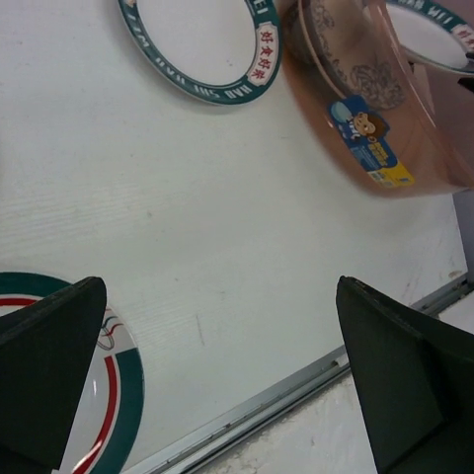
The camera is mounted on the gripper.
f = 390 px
Starting from the centre of the picture, which direction leads toward the red-ringed plate at (115,375), right or left?
=> left
Suppose two copies of the red-ringed plate at (115,375) slid sideways at the same speed in opposite directions. Which way, left or right, is the one that exits the photo first going?
=> left
